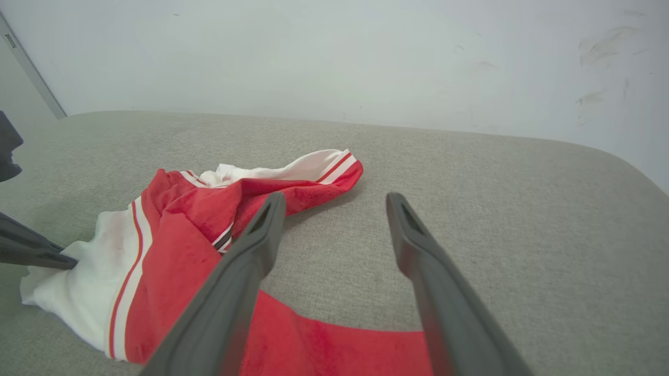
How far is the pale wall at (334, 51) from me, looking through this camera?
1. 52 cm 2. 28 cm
1.
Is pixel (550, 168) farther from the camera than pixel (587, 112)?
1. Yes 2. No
2.
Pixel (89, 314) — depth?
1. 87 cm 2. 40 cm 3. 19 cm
3.
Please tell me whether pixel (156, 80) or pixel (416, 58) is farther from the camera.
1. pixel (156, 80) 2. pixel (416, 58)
1.
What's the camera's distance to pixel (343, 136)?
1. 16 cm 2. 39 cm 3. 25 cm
2.
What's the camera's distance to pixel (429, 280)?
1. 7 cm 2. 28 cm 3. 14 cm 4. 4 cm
1.
